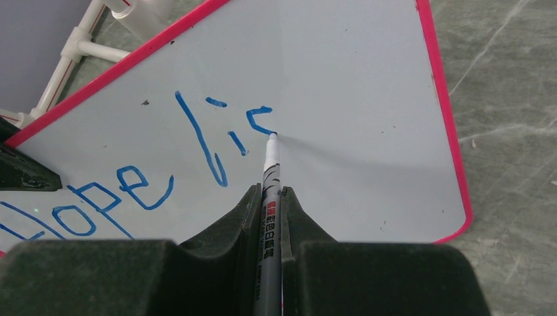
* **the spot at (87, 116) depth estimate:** 167 mm
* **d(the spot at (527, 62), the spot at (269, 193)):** 352 mm
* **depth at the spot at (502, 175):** 293 mm
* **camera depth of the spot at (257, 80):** 166 mm
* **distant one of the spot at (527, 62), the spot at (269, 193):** the spot at (527, 62)
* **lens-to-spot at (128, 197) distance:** 206 mm
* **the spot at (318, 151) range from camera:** 202 mm
